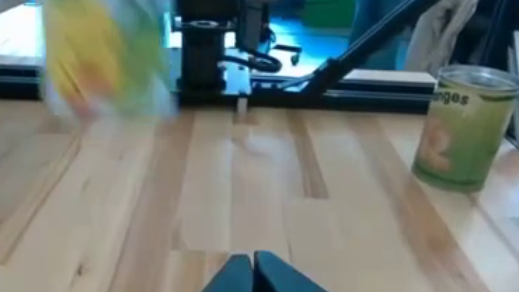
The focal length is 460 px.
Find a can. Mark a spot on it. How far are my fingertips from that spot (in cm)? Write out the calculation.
Where the fingertips would meet: pixel (249, 272), depth: about 11.0 cm
Can: pixel (479, 90), depth: about 36.8 cm
Ahead = object depth - fingertip depth = 36.8 - 11.0 = 25.8 cm
Right of the fingertips: about 21.1 cm
Down from the fingertips: about -10.3 cm
Straight-line distance = sqrt(ahead^2 + right^2 + down^2) = sqrt(25.8^2 + 21.1^2 + (-10.3)^2) = 34.9 cm
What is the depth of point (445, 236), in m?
0.356
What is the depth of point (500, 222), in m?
0.374
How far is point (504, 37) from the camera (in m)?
0.518
